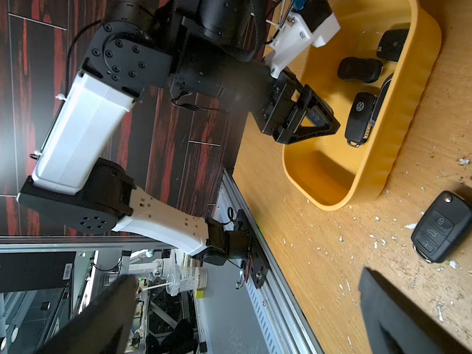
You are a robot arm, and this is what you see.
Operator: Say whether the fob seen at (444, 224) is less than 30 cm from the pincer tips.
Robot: Yes
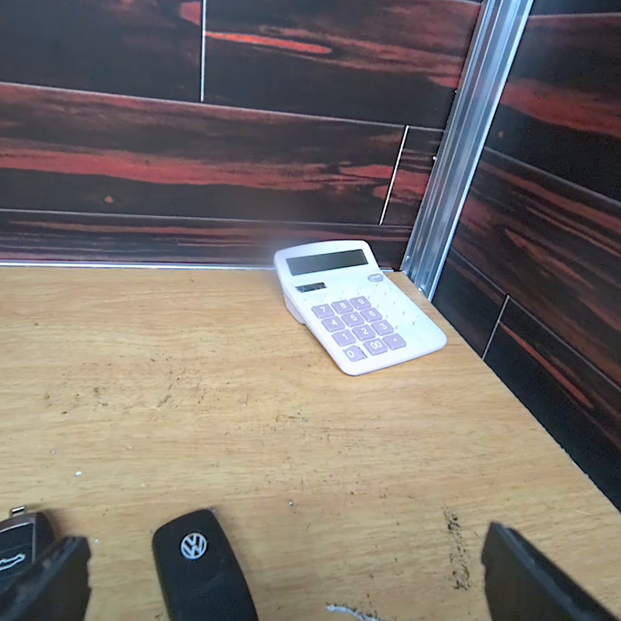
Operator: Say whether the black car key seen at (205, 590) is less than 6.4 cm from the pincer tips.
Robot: No
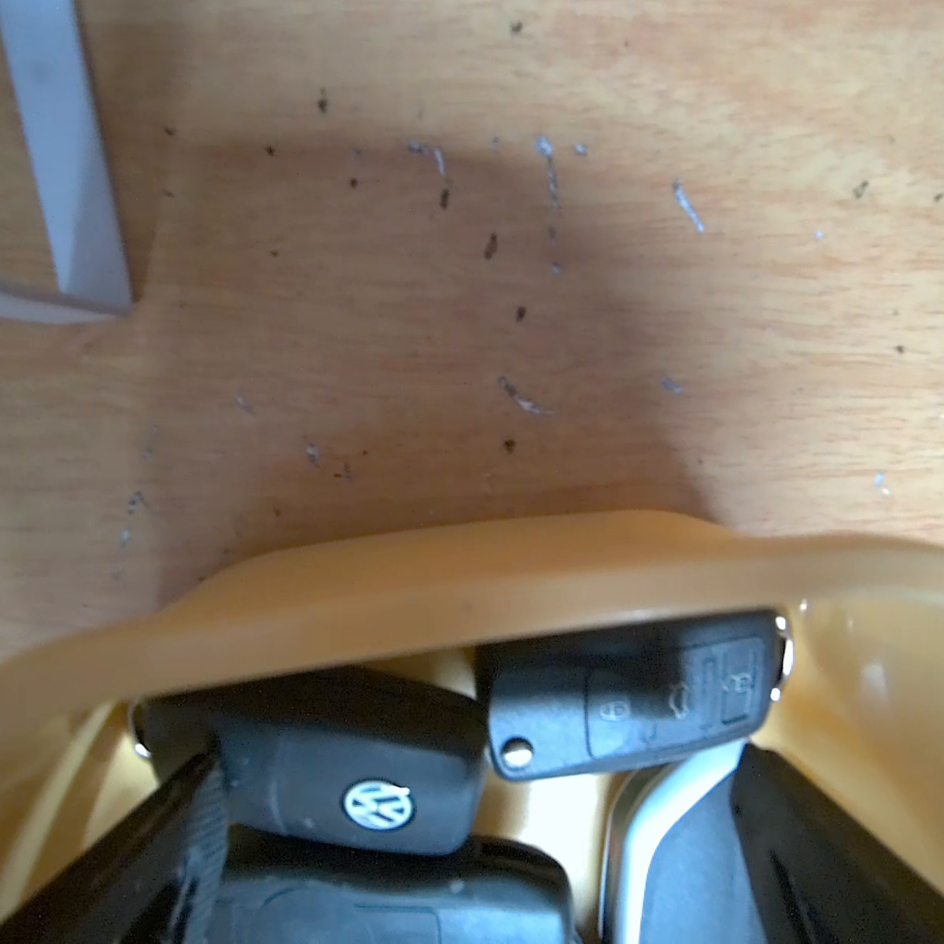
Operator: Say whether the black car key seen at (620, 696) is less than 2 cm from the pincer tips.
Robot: No
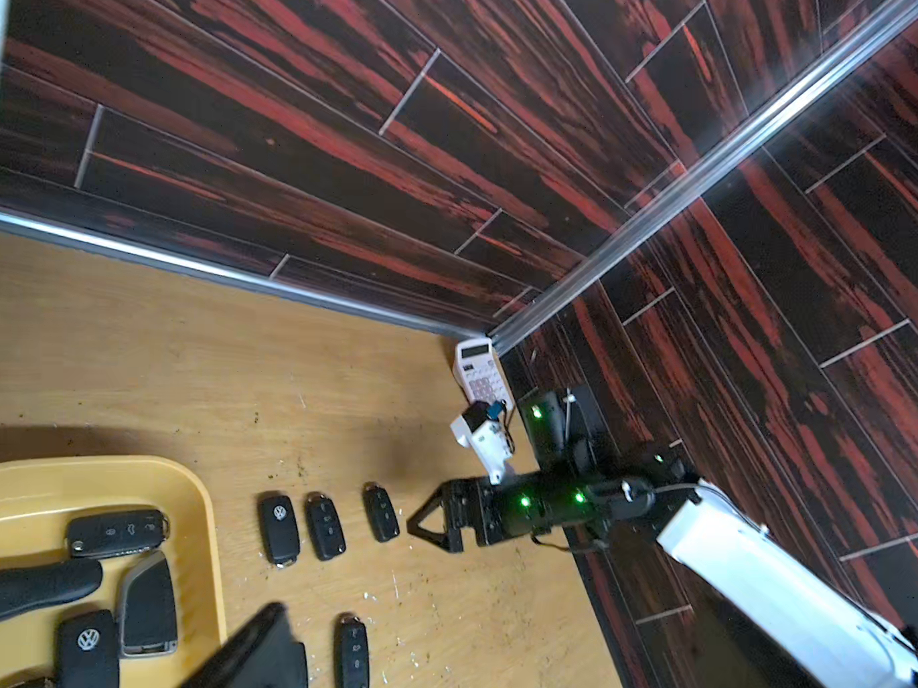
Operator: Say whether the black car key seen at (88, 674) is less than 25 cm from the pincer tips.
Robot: No
